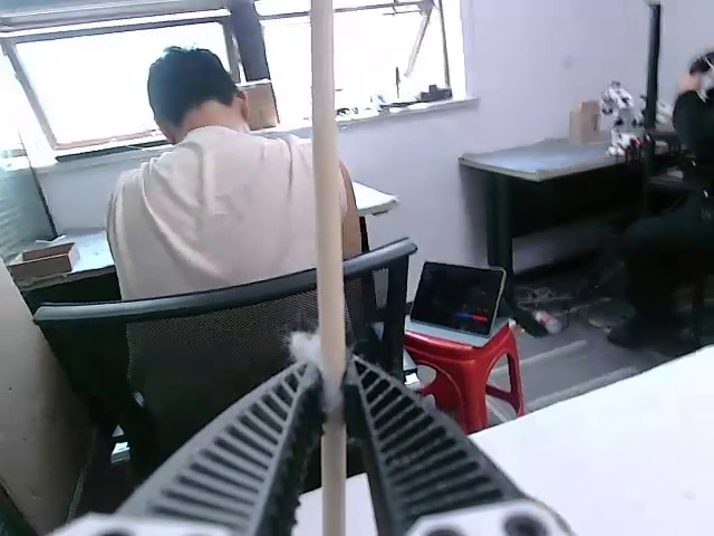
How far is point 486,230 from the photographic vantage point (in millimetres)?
2618

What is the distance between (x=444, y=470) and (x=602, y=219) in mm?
2749

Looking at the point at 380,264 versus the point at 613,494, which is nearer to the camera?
the point at 613,494

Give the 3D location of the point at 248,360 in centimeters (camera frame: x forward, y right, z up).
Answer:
(75.9, -14.5, -14.7)

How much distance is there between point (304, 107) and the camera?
7.608 ft

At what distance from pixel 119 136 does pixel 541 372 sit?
1894mm

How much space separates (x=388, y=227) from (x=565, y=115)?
1062mm

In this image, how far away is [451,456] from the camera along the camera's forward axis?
9.0 cm

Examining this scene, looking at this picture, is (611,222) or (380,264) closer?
(380,264)

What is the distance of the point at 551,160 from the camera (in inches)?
84.98

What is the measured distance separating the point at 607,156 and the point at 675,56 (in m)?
0.82

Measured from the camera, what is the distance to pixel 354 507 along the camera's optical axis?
18.21 inches

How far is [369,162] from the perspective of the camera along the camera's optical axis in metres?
2.36

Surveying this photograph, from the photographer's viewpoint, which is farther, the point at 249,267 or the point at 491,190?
the point at 491,190

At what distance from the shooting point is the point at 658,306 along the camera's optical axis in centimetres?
190.0

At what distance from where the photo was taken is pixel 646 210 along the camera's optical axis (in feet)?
6.89

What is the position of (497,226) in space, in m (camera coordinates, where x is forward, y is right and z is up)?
(2.436, 0.727, 0.171)

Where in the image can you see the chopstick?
(325, 168)
